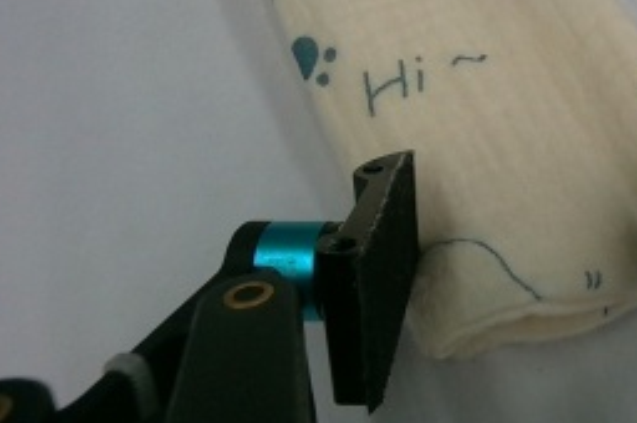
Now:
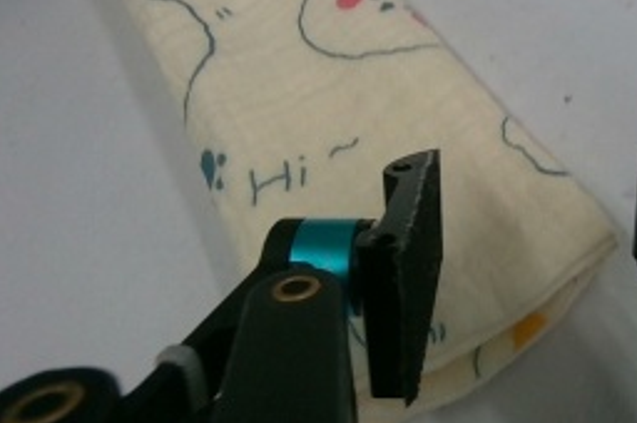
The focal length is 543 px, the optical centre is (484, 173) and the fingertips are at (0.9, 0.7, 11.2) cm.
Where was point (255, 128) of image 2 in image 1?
[367, 20]
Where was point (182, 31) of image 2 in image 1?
out of view
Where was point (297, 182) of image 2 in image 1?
[414, 88]
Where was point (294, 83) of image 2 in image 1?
out of view
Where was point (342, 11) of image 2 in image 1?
out of view
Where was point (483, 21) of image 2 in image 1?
out of view
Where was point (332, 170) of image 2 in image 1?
[454, 80]
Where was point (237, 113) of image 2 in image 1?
[348, 0]
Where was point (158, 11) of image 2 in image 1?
out of view
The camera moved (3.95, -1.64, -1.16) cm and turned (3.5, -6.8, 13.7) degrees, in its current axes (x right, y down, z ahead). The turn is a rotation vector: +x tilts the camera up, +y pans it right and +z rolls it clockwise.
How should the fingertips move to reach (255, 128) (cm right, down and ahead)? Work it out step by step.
In image 1: (367, 20)
Lens distortion: small
Without the rotation = (367, 20) rotated by (-3.5, 6.8, -13.7) degrees = (406, 81)
Disparity in x = 406 - 255 = 151 px
Pixels from centre = 406 - 484 = -78 px
Depth = (focal length * move right - pixels from centre * move ahead) / disparity = (543 * 3.95 - (-78) * (-1.16)) / 151 = (2144.85 - 90.48) / 151 = 2054.37 / 151 = 13.6 cm
Right of the camera = (x - centre x) * depth / focal length = (255 - 484) * 13.6 / 543 = -5.7 cm
Down from the camera = (y - centre y) * depth / focal length = (128 - 173) * 13.6 / 543 = -1.1 cm
From the fingertips = (right, down, depth) - fingertips = (-5.7, -1.1, 13.6) - (0.9, 0.7, 11.2) = (-6.6, -1.8, 2.4) cm
Between the fingers? no
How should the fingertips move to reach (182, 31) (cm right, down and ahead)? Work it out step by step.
In image 1: out of view, so can't triangulate
Depth by eye ~ 16.7 cm
Right of the camera = (x - centre x) * depth / focal length = (182 - 484) * 16.7 / 543 = -9.3 cm
Down from the camera = (y - centre y) * depth / focal length = (31 - 173) * 16.7 / 543 = -4.4 cm
From the fingertips = (right, down, depth) - fingertips = (-9.3, -4.4, 16.7) - (0.9, 0.7, 11.2) = (-10.2, -5.1, 5.5) cm
Between the fingers? no
